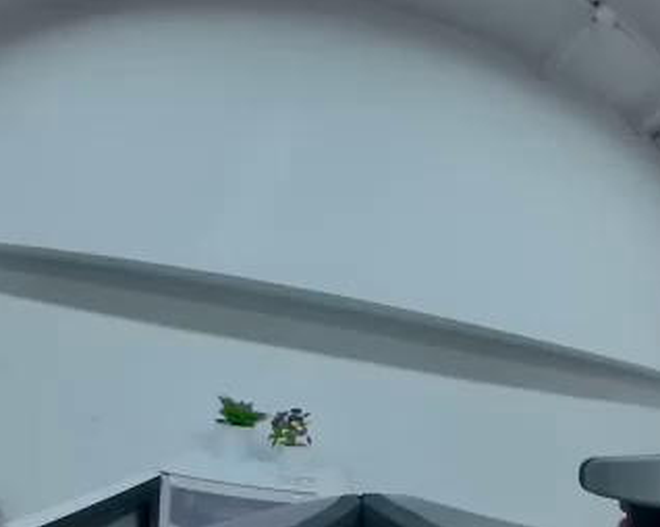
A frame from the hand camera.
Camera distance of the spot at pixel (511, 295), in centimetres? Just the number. 93
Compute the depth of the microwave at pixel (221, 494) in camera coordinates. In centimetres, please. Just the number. 53
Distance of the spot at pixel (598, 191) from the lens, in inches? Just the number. 47
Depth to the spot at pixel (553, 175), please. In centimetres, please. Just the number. 116
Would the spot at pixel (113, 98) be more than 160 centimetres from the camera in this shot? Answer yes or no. No
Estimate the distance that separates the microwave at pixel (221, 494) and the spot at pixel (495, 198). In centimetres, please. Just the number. 124
